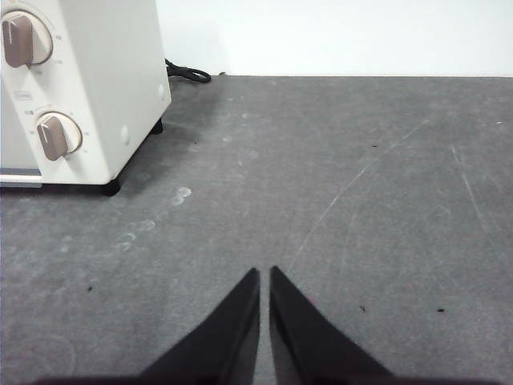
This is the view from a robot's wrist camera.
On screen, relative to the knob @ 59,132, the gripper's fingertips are lower.
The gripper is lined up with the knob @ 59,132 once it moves 6.4 inches to the left and 0.4 inches up.
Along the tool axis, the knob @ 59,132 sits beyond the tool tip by 7.3 inches.
